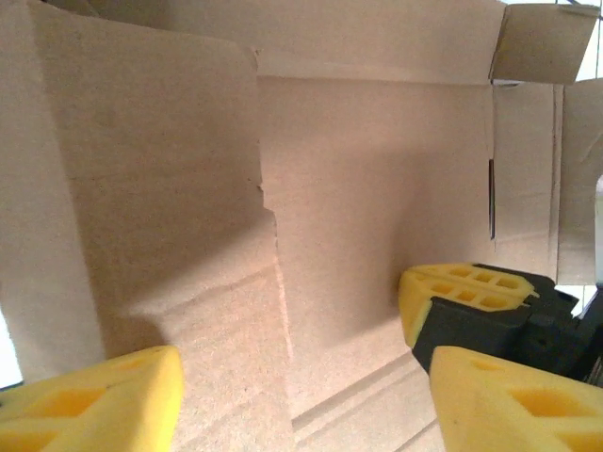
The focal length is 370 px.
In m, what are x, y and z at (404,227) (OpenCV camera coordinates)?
(0.060, 0.000, 0.214)

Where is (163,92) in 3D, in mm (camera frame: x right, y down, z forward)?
(-34, -34, 93)

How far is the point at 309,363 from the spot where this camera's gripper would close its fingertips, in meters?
0.093

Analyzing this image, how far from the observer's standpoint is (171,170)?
96mm

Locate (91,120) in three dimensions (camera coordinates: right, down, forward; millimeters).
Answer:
(-47, -24, 83)

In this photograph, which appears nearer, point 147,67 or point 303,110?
point 147,67

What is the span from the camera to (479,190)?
0.257m

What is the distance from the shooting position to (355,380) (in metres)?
0.201

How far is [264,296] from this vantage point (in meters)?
0.119

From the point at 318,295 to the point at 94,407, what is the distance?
0.126 metres

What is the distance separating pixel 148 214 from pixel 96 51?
3.8 centimetres

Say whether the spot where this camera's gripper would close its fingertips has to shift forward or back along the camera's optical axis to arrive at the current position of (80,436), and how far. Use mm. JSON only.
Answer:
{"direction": "back", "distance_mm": 38}

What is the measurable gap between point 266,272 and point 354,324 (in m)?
0.095

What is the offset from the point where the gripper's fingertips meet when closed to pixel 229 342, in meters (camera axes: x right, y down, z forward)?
(-0.022, 0.000, 0.018)

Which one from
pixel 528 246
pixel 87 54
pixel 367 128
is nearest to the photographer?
pixel 87 54

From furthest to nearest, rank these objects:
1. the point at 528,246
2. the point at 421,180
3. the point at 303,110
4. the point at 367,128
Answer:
1. the point at 528,246
2. the point at 421,180
3. the point at 367,128
4. the point at 303,110

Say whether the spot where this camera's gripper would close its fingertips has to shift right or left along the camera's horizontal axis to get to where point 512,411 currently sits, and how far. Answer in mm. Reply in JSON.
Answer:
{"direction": "right", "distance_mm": 34}

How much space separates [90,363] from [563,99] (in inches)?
15.61

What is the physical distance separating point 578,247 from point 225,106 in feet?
1.301

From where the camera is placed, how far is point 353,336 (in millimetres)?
197

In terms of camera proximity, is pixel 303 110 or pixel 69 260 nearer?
pixel 69 260

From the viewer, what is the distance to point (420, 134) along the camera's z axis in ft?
0.707

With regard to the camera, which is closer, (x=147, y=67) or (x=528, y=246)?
(x=147, y=67)

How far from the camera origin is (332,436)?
0.194 metres

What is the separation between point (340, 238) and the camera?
18.6 centimetres

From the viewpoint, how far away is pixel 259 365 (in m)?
0.120

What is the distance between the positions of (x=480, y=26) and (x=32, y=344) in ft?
0.951
